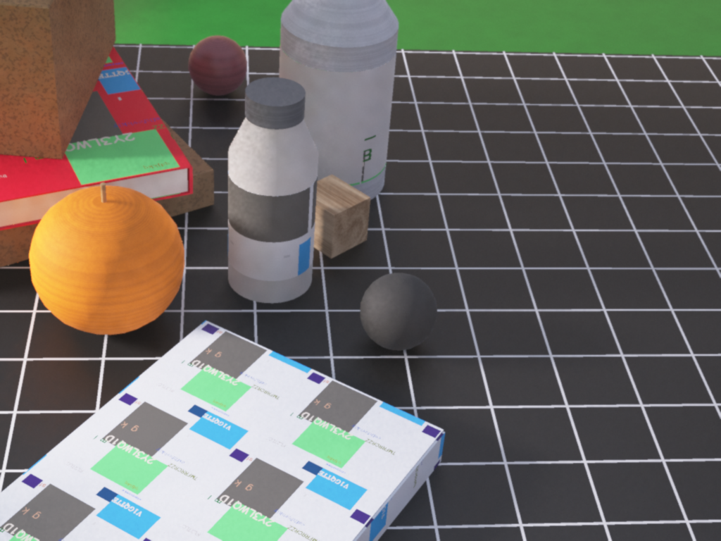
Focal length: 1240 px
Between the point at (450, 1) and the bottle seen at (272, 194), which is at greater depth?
The point at (450, 1)

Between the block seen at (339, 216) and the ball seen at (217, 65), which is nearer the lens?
The block

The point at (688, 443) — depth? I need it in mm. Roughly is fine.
Around 605 millimetres

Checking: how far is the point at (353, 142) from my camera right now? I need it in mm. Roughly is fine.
Around 724 millimetres

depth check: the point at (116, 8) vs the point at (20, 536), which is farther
The point at (116, 8)

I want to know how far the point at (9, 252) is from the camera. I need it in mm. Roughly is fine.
Around 677 millimetres

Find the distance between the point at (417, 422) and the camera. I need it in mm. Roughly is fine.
Around 575 millimetres

